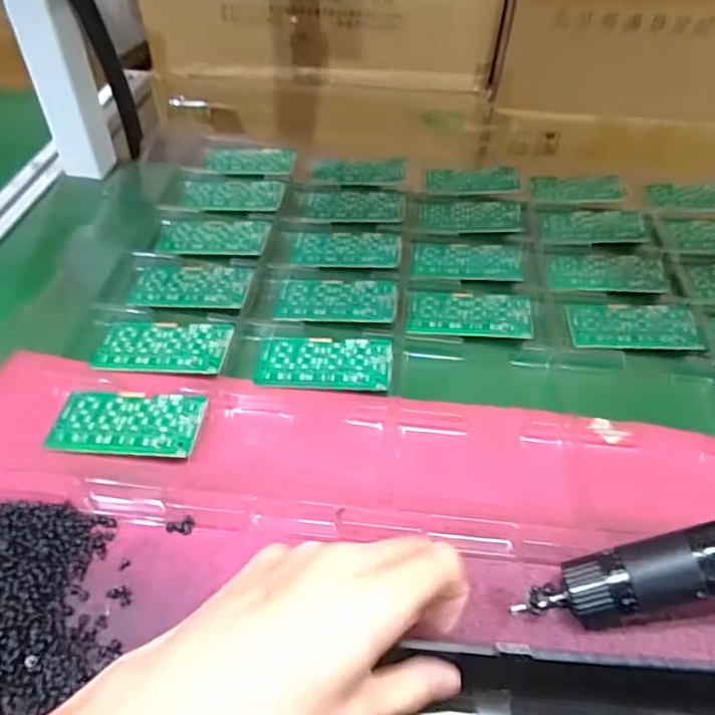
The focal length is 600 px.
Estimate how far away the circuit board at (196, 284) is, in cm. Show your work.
Endpoints: (132, 285), (249, 288)
True size ≈ 9.6 cm
Apparent size = √((249 − 132)² + (288 − 285)²) = 117 px
Distance = focal length × true size / apparent size = 600 × 9.6 / 117 = 49.2 cm
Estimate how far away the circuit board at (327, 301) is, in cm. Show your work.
Endpoints: (274, 300), (396, 301)
True size ≈ 9.9 cm
Apparent size = √((396 − 274)² + (301 − 300)²) = 122 px
Distance = focal length × true size / apparent size = 600 × 9.9 / 122 = 48.7 cm
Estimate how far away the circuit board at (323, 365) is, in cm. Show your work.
Endpoints: (256, 361), (392, 367)
True size ≈ 9.9 cm
Apparent size = √((392 − 256)² + (367 − 361)²) = 136 px
Distance = focal length × true size / apparent size = 600 × 9.9 / 136 = 43.7 cm
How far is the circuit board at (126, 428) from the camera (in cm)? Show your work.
Endpoints: (54, 422), (200, 427)
True size ≈ 9.6 cm
Apparent size = √((200 − 54)² + (427 − 422)²) = 146 px
Distance = focal length × true size / apparent size = 600 × 9.6 / 146 = 39.5 cm
